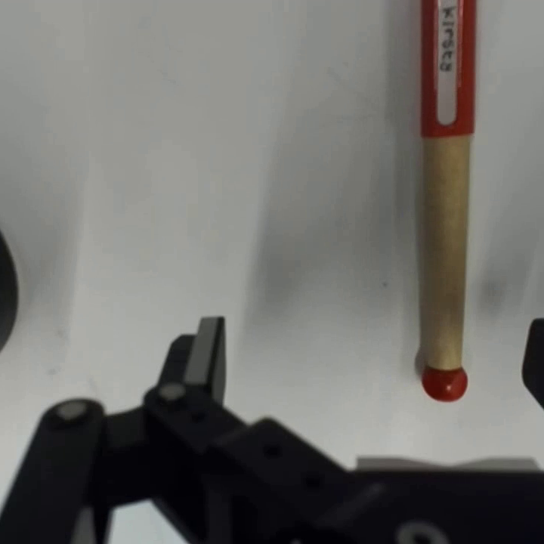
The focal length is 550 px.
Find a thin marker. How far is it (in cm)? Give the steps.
Position in the image: (446, 199)
Opposite edges: (421, 200), (469, 201)
Span in the image = √((469 − 421)² + (201 − 200)²) = 48 px
True span ≈ 1.4 cm
Depth = focal length × true span / span in the image = 550 × 1.4 / 48 = 16.0 cm
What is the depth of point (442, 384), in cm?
18.7
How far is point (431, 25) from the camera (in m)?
0.160
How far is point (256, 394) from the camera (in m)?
0.203
